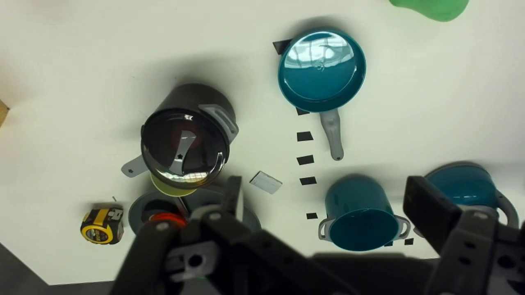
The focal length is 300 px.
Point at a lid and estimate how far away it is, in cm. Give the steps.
Pixel: (197, 157)
Opposite edges: (144, 124), (219, 171)
Size in pixels = √((219 − 144)² + (171 − 124)²) = 89 px
Real size ≈ 11.5 cm
Depth = focal length × real size / size in pixels = 300 × 11.5 / 89 = 38.8 cm
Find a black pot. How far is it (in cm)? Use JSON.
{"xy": [197, 96], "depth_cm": 39.0}
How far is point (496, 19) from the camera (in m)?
0.37
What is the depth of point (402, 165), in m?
0.53
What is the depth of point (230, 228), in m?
0.11
